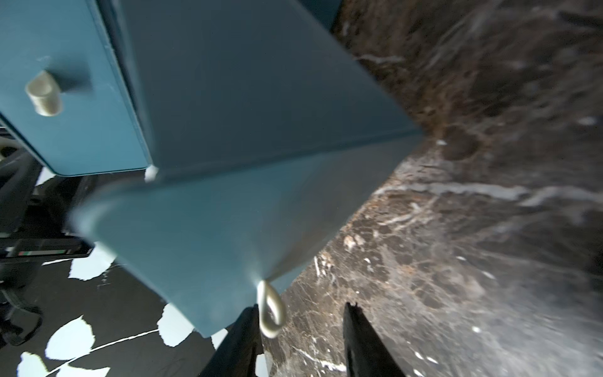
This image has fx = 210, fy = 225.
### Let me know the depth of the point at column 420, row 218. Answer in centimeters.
Close to 12.8 cm.

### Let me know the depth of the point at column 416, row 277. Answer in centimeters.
Close to 13.5 cm.

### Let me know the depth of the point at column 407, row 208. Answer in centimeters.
Close to 13.4 cm.

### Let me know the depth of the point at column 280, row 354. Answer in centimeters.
Close to 43.0 cm.

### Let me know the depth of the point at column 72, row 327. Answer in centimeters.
Close to 47.4 cm.

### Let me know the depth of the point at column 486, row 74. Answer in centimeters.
Close to 9.2 cm.

